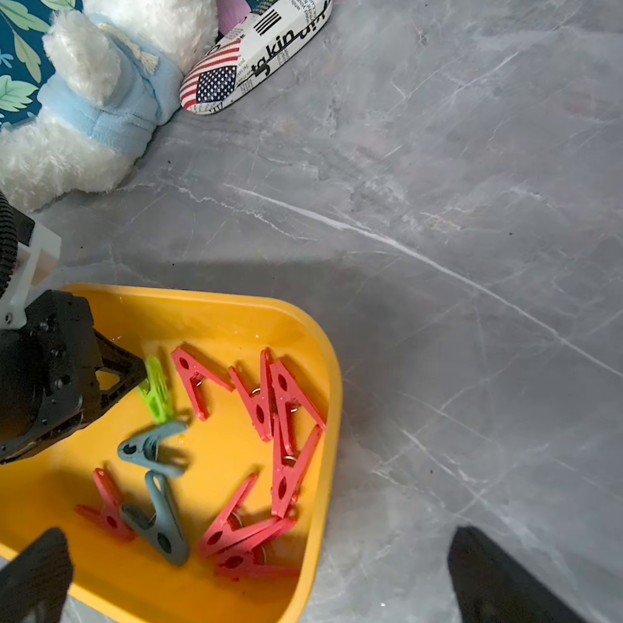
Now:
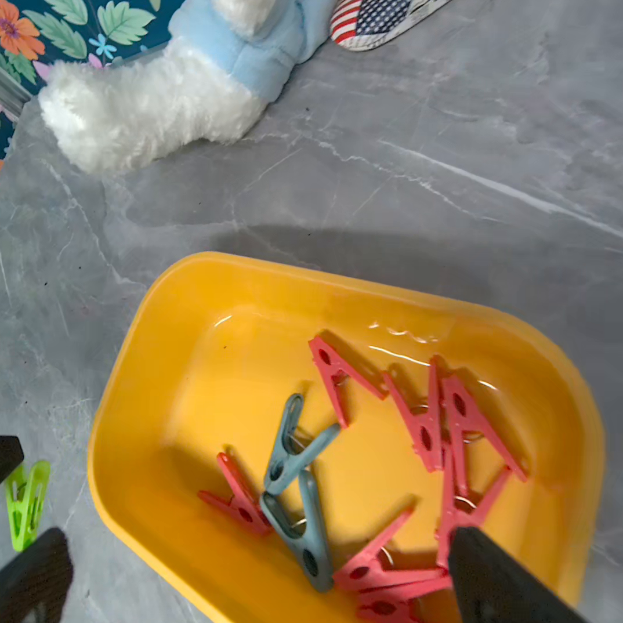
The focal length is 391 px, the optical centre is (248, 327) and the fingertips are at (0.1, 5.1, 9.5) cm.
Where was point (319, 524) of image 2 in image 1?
[170, 510]
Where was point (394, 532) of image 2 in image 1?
[243, 498]
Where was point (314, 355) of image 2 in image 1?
[175, 363]
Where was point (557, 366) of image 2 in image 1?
[317, 337]
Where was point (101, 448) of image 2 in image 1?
out of view
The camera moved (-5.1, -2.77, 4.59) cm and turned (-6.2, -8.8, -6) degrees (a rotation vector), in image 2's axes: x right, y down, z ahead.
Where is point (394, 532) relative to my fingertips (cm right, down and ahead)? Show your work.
Match in image 1: (243, 498)
Lens distortion: small
Without the rotation = (243, 498) rotated by (6.2, 8.8, 6) degrees = (287, 452)
Disparity in x = 287 − 394 = -107 px
Pixels from centre = 287 − 248 = 39 px
Depth = (focal length × move right − pixels from centre × move ahead) / disparity = (391 × (-5.1) − 39 × 4.59) / (-107) = (-1994.1 − 179.01) / (-107) = -2173.11 / (-107) = 20.3 cm
Right of the camera ≈ 7.6 cm
Down from the camera ≈ 10.0 cm
Offset = (right, down, depth) − fingertips = (7.6, 10.0, 20.3) − (0.1, 5.1, 9.5) = (7.5, 4.9, 10.8) cm
Between the fingers? no
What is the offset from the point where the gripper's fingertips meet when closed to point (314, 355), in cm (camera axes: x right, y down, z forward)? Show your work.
Match in image 1: (175, 363)
Lens distortion: small
Without the rotation = (175, 363) rotated by (6.2, 8.8, 6) degrees = (235, 316)
Disparity in x = 235 − 314 = -79 px
Pixels from centre = 235 − 248 = -13 px
Depth = (focal length × move right − pixels from centre × move ahead) / disparity = (391 × (-5.1) − (-13) × 4.59) / (-79) = (-1994.1 − (-59.67)) / (-79) = -1934.43 / (-79) = 24.5 cm
Right of the camera = (x − centre x) × depth / focal length = (314 − 248) × 24.5 / 391 = 4.1 cm
Down from the camera = (y − centre y) × depth / focal length = (355 − 327) × 24.5 / 391 = 1.8 cm
Offset = (right, down, depth) − fingertips = (4.1, 1.8, 24.5) − (0.1, 5.1, 9.5) = (4.0, -3.3, 15.0) cm
Between the fingers? no
